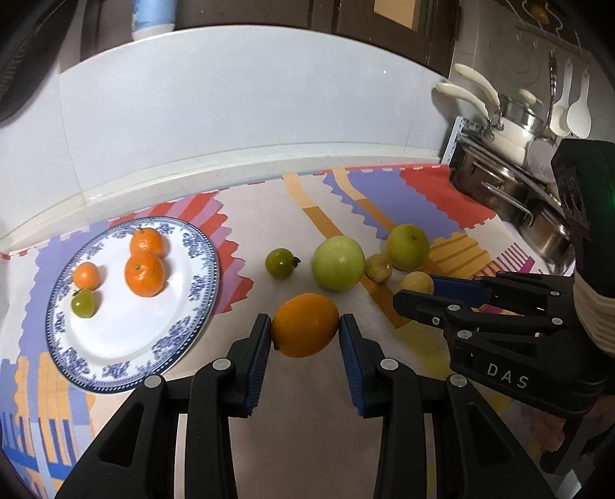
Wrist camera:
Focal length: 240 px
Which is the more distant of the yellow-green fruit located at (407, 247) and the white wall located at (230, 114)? The white wall, by depth.
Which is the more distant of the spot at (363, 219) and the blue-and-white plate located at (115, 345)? The spot at (363, 219), by depth.
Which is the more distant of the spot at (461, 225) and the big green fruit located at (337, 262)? The spot at (461, 225), by depth.
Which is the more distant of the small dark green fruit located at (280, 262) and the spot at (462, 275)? The spot at (462, 275), by depth.
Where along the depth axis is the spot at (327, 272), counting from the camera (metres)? It's 0.199 metres away.
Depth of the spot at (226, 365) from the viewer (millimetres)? I'd say 74 millimetres.
